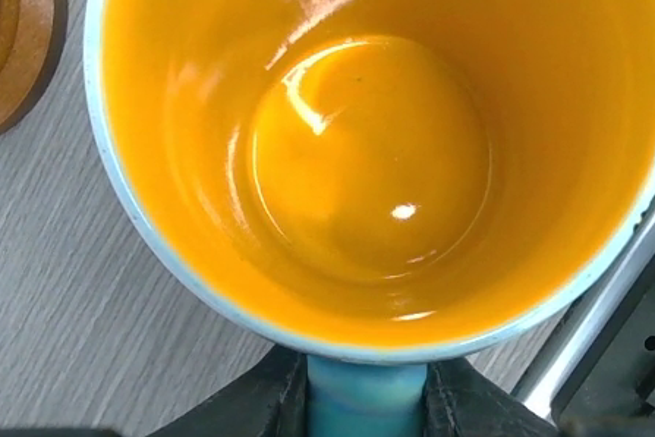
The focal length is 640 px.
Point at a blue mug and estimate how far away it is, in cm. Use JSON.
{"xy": [384, 69], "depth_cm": 14.3}
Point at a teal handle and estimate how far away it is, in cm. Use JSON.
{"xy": [367, 417], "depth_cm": 10.4}
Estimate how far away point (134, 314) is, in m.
0.240
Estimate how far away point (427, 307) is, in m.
0.114
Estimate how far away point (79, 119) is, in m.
0.222
